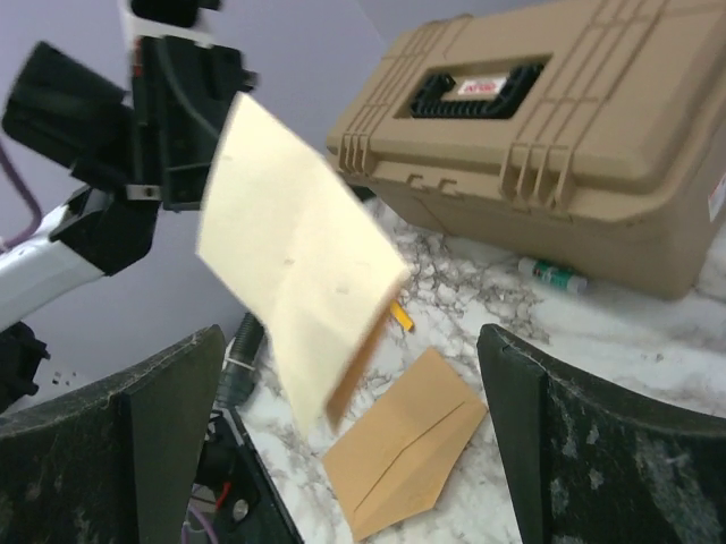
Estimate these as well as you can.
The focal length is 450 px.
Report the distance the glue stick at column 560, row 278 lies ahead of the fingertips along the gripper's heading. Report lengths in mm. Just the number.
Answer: 241
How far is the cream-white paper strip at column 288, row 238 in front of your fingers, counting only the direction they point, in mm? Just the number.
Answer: 61
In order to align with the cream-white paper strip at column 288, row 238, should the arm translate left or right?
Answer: left
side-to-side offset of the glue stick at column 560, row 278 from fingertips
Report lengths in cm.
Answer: right: 22.9
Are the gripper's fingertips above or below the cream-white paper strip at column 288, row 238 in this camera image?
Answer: below
